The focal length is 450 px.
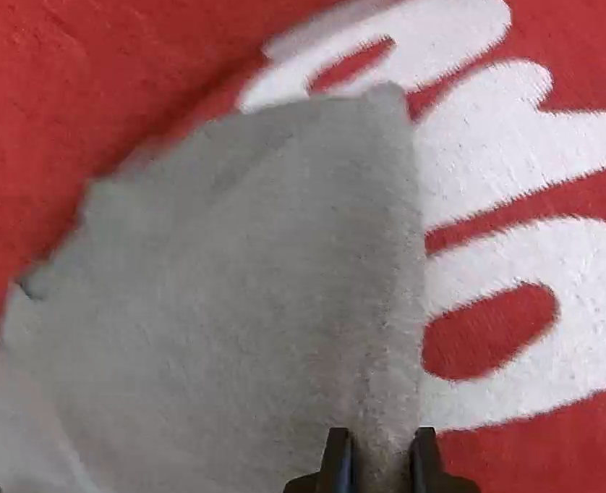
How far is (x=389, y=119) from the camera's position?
0.524ft

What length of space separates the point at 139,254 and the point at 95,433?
0.322 ft

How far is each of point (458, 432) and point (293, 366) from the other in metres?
0.058

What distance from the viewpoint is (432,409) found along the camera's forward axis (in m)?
0.125

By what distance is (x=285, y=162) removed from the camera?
0.179 m

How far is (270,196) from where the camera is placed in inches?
6.92

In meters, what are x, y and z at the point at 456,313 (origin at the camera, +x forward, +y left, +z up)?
(0.132, -0.048, -0.020)

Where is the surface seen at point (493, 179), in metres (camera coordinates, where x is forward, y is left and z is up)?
(0.142, -0.063, 0.025)

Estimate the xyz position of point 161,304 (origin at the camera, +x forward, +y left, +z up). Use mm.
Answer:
(198, 66, -24)

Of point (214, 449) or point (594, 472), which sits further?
point (214, 449)

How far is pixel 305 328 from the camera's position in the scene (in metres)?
0.147

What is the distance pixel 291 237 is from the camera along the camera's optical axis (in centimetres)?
16.2

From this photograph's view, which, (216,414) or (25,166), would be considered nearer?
(216,414)

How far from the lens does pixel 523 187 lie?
0.135 m

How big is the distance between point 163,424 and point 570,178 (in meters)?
0.185

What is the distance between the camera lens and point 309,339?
14.5cm

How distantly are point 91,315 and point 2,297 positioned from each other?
0.564ft

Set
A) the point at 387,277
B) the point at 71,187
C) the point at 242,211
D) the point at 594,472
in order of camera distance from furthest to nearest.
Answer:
the point at 71,187
the point at 242,211
the point at 387,277
the point at 594,472

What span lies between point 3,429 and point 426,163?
1.257ft

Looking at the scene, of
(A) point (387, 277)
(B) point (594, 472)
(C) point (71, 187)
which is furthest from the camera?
(C) point (71, 187)

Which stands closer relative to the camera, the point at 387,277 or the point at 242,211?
the point at 387,277

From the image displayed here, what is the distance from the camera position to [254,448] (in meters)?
0.144

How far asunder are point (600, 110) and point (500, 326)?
8.9cm
